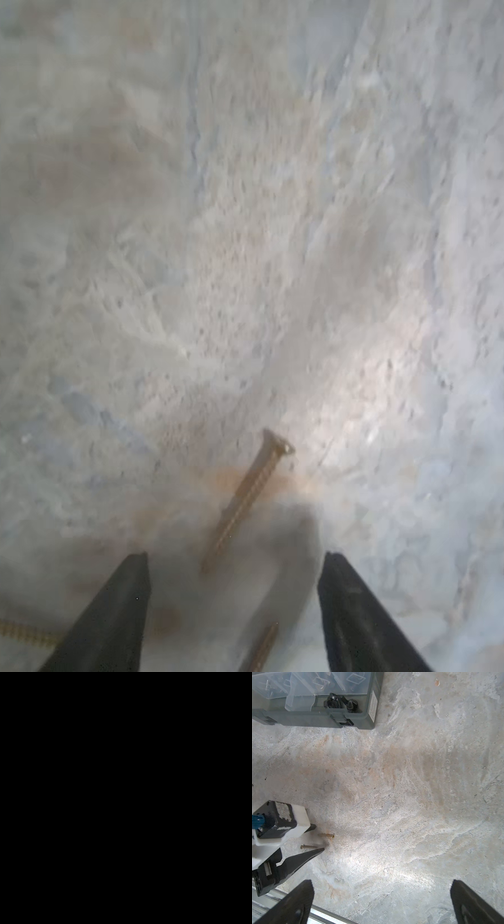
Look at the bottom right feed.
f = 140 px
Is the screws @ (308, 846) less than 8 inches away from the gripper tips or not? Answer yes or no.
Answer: No.
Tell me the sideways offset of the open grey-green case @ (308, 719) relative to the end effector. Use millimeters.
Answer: 133 millimeters left.
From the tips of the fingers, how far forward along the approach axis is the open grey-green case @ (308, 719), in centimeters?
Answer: Approx. 25 centimeters.
